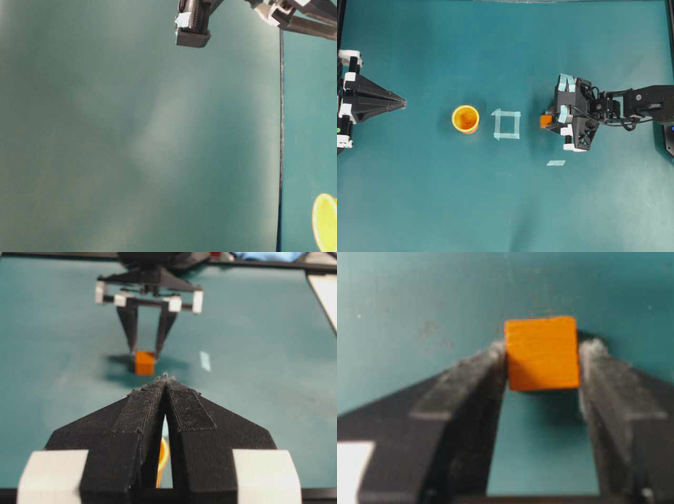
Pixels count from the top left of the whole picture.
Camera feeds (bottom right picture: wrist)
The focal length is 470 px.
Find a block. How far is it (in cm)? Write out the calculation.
Location: (542, 352)
Opposite edges: (507, 357), (577, 351)
Size in pixels = √((577 - 507)² + (357 - 351)²) = 70 px
True size ≈ 2.3 cm
Distance = focal length · true size / size in pixels = 470 · 2.3 / 70 = 15.4 cm
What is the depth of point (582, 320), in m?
0.184
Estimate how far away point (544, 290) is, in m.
0.186
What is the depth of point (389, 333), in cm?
18.3
